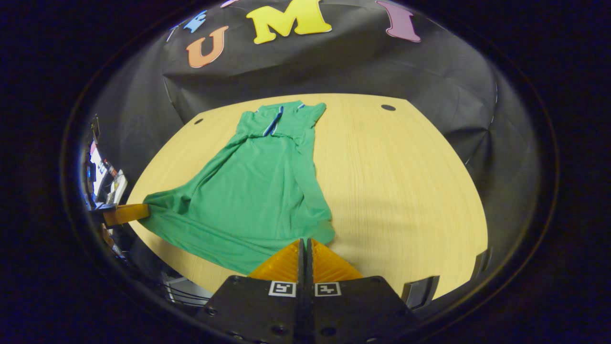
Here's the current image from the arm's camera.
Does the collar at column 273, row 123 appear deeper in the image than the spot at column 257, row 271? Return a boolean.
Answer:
true
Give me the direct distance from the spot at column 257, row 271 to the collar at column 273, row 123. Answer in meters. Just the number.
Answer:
0.385
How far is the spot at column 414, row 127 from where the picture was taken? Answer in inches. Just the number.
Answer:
13.5
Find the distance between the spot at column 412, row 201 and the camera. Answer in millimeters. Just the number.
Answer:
208
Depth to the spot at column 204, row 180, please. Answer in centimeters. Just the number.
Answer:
27.3
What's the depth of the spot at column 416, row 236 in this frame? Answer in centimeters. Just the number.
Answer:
16.8
